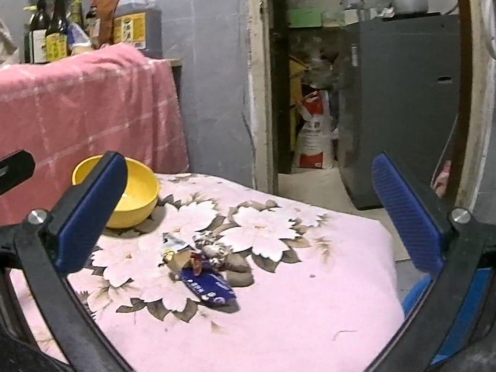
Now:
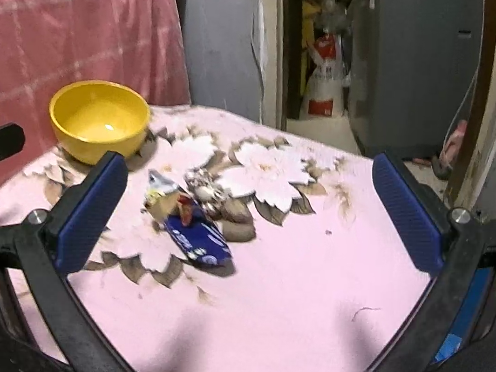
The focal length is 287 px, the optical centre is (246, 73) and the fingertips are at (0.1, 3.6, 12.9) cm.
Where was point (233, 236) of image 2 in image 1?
[236, 282]
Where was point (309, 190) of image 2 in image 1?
[296, 244]
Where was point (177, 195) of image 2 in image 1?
[188, 252]
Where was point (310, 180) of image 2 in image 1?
[297, 236]
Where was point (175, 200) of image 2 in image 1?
[188, 256]
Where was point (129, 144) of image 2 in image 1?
[143, 211]
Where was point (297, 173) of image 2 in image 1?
[286, 231]
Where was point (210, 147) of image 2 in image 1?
[212, 211]
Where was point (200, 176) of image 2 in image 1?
[206, 237]
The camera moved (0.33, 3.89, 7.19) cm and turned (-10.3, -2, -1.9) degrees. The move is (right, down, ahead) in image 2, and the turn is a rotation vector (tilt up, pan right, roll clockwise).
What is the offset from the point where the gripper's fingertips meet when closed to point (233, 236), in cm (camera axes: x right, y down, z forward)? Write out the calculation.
Same point in image 1: (236, 282)
Lens distortion: too large to triangulate
Estimated depth ≈ 23.6 cm
Right of the camera ≈ -1.2 cm
Down from the camera ≈ 15.1 cm
Offset = (right, down, depth) − fingertips = (-1.2, 15.1, 23.6) − (0.1, 3.6, 12.9) = (-1.3, 11.5, 10.7) cm
Between the fingers? no
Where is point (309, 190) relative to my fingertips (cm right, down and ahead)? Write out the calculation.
Same point in image 1: (296, 244)
Lens distortion: too large to triangulate
Estimated depth ≈ 28.5 cm
Right of the camera ≈ 6.8 cm
Down from the camera ≈ 12.6 cm
Offset = (right, down, depth) − fingertips = (6.8, 12.6, 28.5) − (0.1, 3.6, 12.9) = (6.7, 9.0, 15.6) cm
Between the fingers? no
